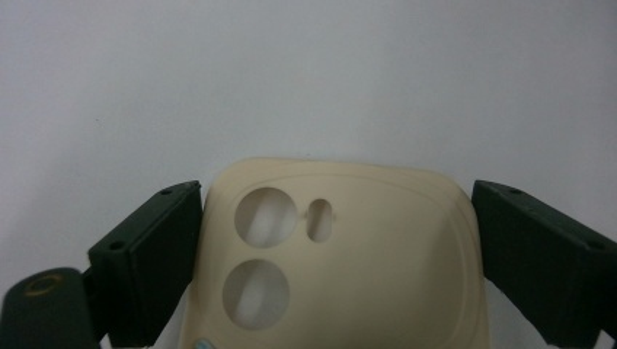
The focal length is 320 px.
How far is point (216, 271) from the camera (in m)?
0.080
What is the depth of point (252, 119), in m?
0.111
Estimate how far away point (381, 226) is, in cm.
8.0
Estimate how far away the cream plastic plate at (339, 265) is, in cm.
8.2
